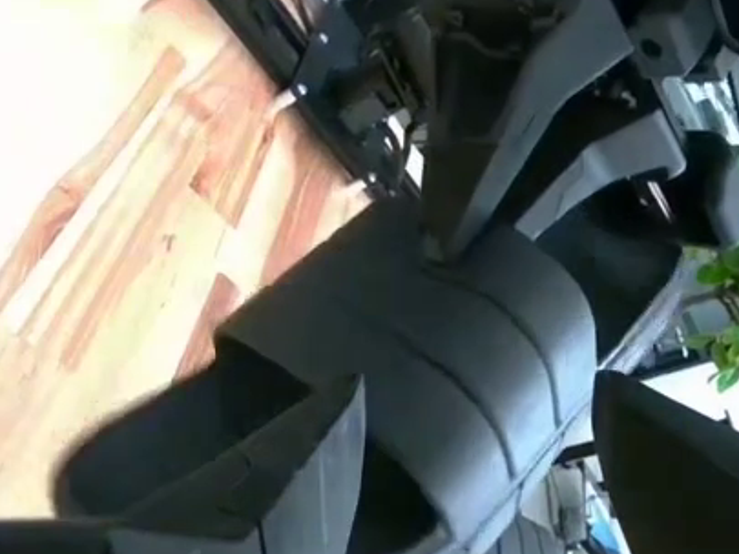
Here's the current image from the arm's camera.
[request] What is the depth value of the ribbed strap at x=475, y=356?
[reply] Its depth is about 0.15 meters.
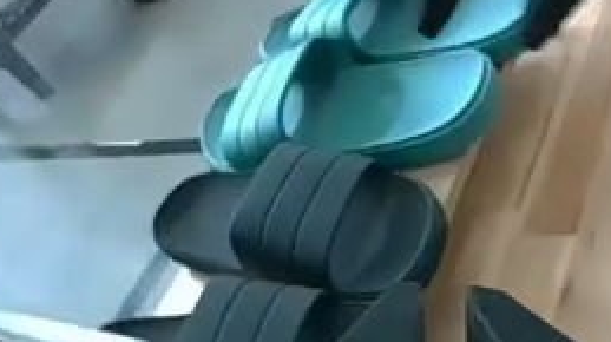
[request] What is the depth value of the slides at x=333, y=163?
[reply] Its depth is about 0.49 meters.
